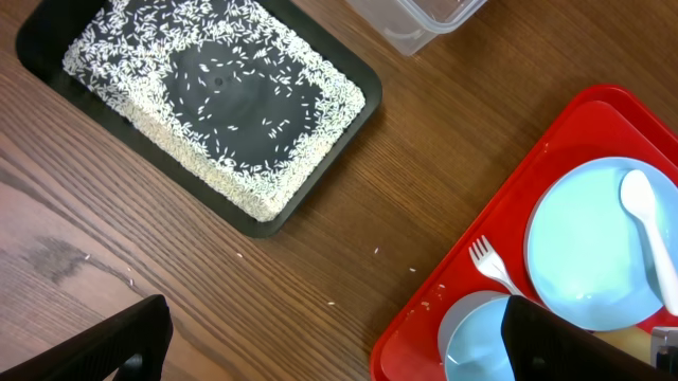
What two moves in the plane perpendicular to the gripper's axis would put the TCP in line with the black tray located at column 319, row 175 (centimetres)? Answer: Left by 1.9 cm, then down by 6.1 cm.
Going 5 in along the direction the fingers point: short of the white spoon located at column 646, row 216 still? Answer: Yes.
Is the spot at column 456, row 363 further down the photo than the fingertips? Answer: Yes.
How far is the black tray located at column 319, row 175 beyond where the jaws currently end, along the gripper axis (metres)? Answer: 0.236 m.
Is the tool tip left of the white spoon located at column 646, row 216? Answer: Yes.
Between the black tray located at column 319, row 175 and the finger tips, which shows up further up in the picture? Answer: The black tray located at column 319, row 175.
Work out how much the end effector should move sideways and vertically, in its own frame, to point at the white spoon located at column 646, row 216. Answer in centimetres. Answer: Right by 32.8 cm, then down by 11.2 cm.
